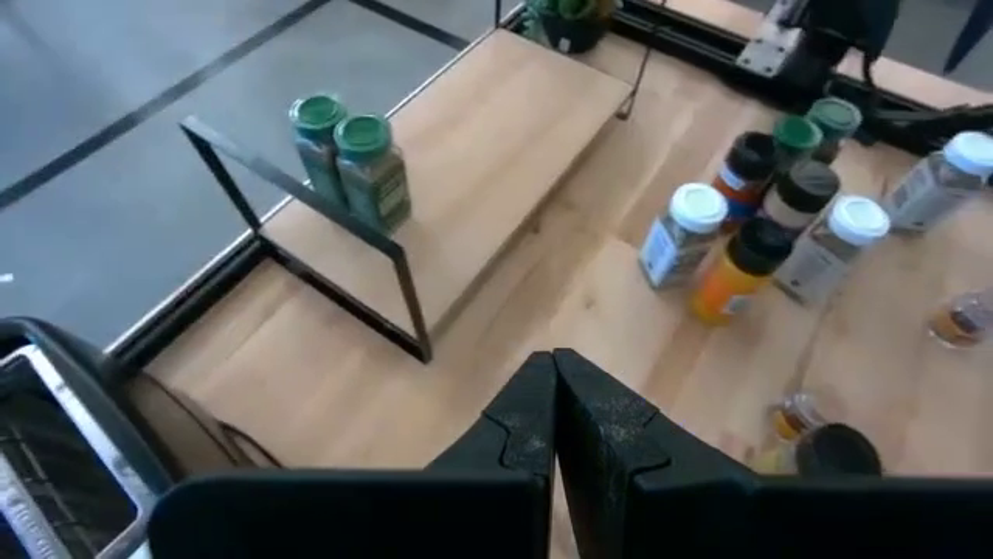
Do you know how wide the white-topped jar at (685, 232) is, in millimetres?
53
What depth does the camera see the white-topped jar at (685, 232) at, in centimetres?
42.3
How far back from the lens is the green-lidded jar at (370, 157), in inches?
15.2
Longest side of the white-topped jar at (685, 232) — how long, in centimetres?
10.9
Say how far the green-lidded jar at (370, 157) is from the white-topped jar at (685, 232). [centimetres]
26.4
